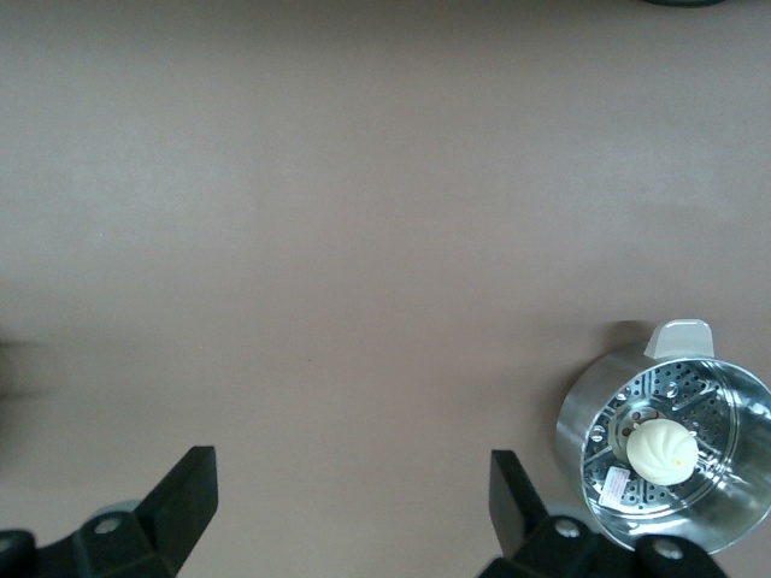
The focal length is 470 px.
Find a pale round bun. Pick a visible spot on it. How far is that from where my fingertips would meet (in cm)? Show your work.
Where the fingertips would meet: pixel (357, 460), depth ~ 16.4 cm
Pale round bun: pixel (660, 447), depth ~ 55.5 cm
Forward = object depth - fingertip depth = 55.5 - 16.4 = 39.1 cm
Right of the fingertips ~ 33.8 cm
Down from the fingertips ~ 12.8 cm
Distance = sqrt(forward**2 + right**2 + down**2) = sqrt(39.1**2 + 33.8**2 + 12.8**2) = 53.2 cm
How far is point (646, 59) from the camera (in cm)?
53.4
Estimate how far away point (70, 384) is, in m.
0.56
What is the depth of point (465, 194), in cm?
54.9
